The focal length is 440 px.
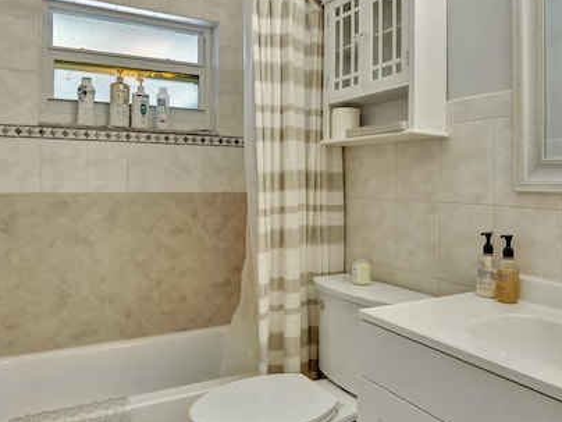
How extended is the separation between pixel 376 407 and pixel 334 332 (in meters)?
0.63

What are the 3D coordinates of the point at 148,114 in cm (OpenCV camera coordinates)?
(-68, -49, 223)

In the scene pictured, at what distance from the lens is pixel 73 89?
217 centimetres

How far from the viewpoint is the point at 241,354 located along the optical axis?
1926 mm

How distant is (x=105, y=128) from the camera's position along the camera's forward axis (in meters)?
2.12

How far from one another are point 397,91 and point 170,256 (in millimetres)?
1403

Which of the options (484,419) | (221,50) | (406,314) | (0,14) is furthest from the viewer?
(221,50)

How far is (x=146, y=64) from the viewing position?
7.58 ft

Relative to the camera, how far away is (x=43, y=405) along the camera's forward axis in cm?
195

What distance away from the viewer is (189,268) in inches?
91.9

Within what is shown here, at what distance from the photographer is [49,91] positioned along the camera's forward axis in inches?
82.3

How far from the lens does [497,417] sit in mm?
781

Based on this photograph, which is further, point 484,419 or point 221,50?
point 221,50

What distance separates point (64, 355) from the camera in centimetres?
201

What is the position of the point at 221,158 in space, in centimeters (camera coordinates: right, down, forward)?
(-32, -29, 239)

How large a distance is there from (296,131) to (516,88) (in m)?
0.85

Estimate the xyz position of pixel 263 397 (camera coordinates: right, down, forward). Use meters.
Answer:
(-0.06, 0.62, 1.51)

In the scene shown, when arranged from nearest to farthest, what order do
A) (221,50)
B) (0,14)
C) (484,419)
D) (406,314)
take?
(484,419), (406,314), (0,14), (221,50)

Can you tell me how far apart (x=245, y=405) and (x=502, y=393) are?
2.96 feet

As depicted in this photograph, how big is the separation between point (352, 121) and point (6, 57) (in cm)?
155

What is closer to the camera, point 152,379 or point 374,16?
point 374,16

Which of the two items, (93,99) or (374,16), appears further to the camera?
(93,99)

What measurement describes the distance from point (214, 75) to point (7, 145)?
41.9 inches
